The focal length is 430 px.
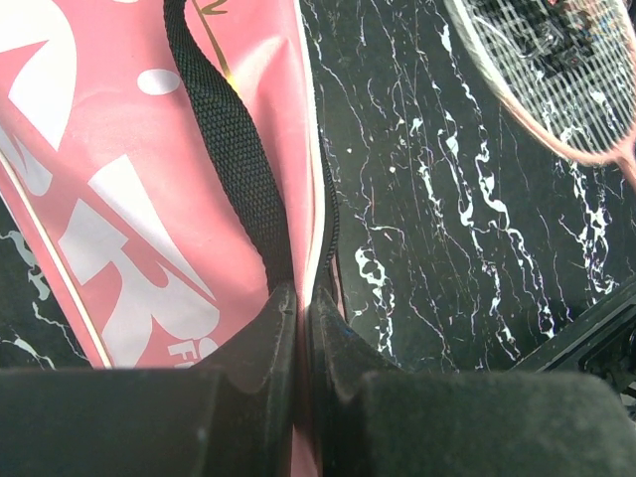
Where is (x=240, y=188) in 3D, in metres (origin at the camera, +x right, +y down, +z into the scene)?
(-0.027, -0.018, 0.151)

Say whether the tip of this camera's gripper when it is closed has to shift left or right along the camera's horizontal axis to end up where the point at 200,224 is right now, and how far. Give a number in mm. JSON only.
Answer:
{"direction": "left", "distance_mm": 42}

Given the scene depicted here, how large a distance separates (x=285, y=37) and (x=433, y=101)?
1.038 ft

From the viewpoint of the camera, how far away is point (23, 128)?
189 millimetres

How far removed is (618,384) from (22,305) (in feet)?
2.135

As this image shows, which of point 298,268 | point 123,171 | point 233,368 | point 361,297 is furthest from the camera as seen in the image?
point 361,297

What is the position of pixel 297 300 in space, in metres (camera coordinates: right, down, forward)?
(-0.006, 0.018, 0.125)

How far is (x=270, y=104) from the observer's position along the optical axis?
15.4cm

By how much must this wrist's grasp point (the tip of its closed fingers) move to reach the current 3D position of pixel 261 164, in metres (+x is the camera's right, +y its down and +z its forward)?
(-0.014, -0.045, 0.001)

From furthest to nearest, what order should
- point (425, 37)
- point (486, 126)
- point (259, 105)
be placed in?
point (486, 126), point (425, 37), point (259, 105)

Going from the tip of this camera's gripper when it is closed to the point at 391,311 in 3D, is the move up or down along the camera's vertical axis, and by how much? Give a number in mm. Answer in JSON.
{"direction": "down", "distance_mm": 51}

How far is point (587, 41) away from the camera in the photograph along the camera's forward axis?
1.575 feet

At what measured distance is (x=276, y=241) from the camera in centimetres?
14.5

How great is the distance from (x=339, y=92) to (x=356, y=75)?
2.6 centimetres

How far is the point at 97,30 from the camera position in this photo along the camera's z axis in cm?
19.1

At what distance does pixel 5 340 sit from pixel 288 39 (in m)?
0.283

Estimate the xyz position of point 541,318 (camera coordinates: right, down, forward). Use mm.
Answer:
(257, 92, 499)

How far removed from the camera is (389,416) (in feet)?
0.103

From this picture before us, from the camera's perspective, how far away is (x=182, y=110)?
181 millimetres

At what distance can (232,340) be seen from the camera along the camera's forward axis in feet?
0.306

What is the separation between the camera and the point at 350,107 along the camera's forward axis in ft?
1.317

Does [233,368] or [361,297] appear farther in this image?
[361,297]

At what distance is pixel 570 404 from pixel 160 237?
165mm

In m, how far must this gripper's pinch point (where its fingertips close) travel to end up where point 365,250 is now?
0.262

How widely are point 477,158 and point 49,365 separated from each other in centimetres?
43.4

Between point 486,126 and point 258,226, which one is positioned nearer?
point 258,226

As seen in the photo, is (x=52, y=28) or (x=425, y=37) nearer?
(x=52, y=28)
